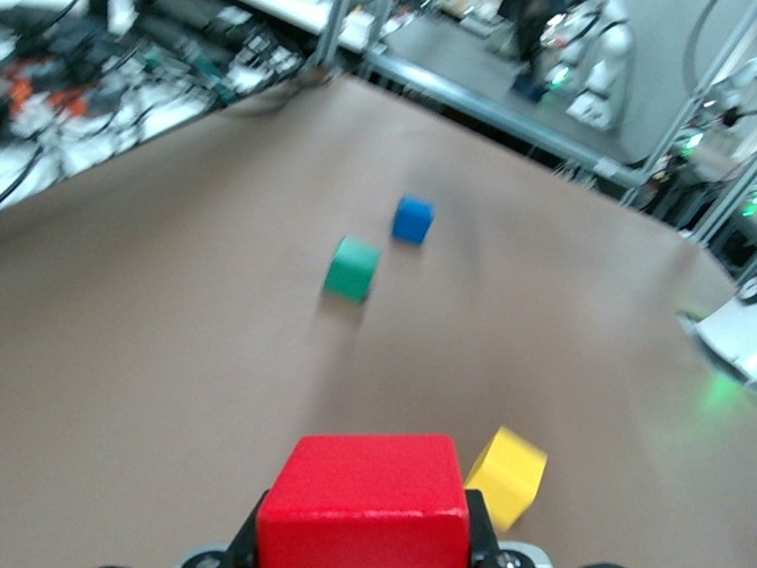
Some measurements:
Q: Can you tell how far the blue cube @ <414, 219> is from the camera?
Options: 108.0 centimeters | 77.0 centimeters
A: 77.0 centimeters
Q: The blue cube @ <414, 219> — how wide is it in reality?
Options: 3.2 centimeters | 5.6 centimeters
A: 5.6 centimeters
